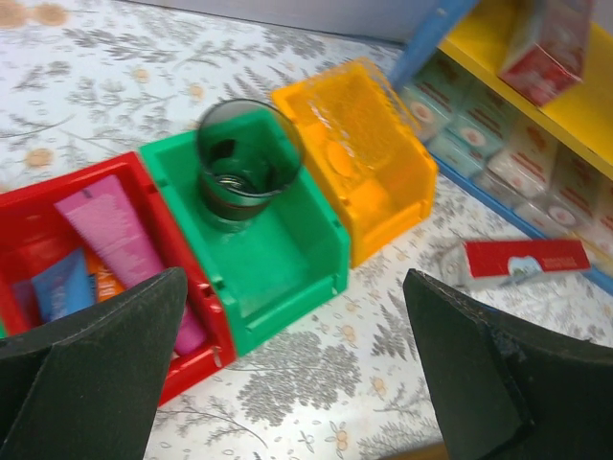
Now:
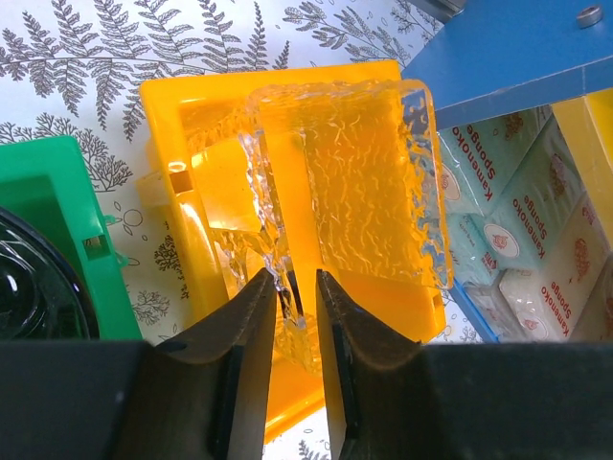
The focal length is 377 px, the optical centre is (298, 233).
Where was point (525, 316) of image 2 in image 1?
[510, 177]
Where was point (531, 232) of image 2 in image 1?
[487, 126]
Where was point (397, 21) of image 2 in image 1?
[374, 55]
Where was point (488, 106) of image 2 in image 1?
[418, 61]
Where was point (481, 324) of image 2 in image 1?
[494, 204]
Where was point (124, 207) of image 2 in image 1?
hidden
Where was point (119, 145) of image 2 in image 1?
hidden
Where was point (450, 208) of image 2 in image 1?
[435, 128]
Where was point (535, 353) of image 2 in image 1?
on the gripper
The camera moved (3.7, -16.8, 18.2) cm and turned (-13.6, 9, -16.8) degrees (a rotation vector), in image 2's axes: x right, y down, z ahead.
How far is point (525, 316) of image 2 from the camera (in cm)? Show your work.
Same point in image 1: (510, 177)
Lens distortion: small
With the camera's turn undone = (510, 177) rotated by (13.6, -9, 16.8) degrees = (465, 145)
Parallax in y = 145 - 316 = -171 px
Pixels from centre = 145 - 233 = -88 px
Depth = (focal length × move down - pixels from centre × move ahead) / parallax = (377 × (-16.8) - (-88) × 18.2) / (-171) = (-6333.6 - (-1601.6)) / (-171) = -4732 / (-171) = 27.7 cm
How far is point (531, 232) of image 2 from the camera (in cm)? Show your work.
Same point in image 1: (487, 126)
Lens distortion: small
With the camera's turn undone = (487, 126) rotated by (13.6, -9, 16.8) degrees = (465, 88)
Parallax in y = 88 - 232 = -144 px
Pixels from centre = 88 - 233 = -145 px
Depth = (focal length × move down - pixels from centre × move ahead) / parallax = (377 × (-16.8) - (-145) × 18.2) / (-144) = (-6333.6 - (-2639)) / (-144) = -3694.6 / (-144) = 25.7 cm
